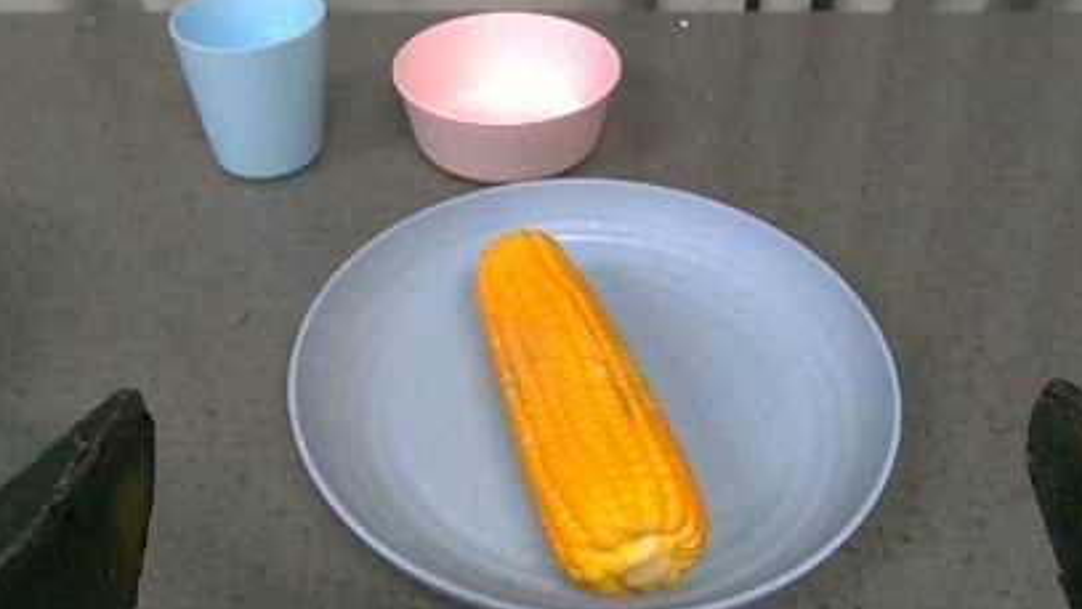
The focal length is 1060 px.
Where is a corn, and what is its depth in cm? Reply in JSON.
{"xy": [586, 400], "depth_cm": 36.2}
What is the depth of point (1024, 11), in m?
0.755
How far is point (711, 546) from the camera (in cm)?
35.5
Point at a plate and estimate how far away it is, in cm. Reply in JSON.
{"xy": [766, 378], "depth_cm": 42.2}
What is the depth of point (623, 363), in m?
0.379
